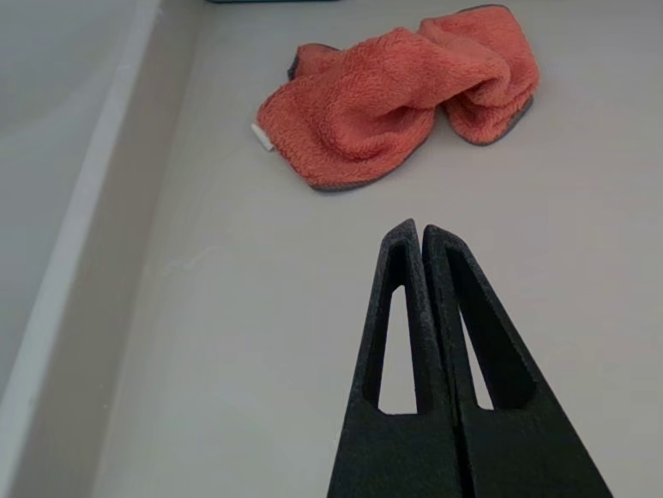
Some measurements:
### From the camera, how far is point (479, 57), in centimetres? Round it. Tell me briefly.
The estimated depth of point (479, 57) from the camera is 33 centimetres.

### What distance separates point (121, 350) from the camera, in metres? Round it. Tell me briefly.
The camera sees point (121, 350) at a depth of 0.31 metres.

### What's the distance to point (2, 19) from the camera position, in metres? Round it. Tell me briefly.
In this image, the depth of point (2, 19) is roughly 0.38 metres.

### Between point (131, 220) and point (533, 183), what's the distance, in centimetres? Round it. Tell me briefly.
A straight line from point (131, 220) to point (533, 183) would be 24 centimetres long.

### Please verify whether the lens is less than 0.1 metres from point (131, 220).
No.

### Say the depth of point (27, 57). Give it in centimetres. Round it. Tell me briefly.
Looking through the camera, point (27, 57) is about 40 centimetres away.

